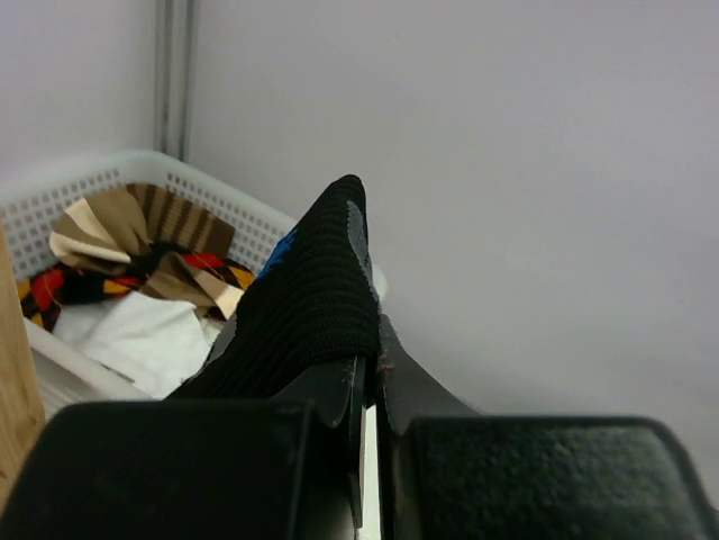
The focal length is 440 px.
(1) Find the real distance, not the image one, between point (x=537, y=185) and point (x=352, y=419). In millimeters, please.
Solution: 394
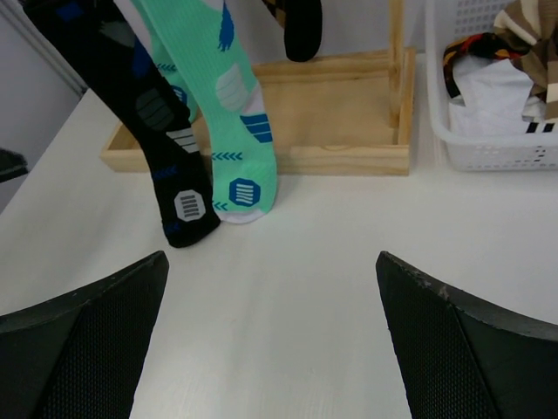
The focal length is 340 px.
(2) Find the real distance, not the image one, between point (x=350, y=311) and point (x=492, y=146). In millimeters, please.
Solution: 252
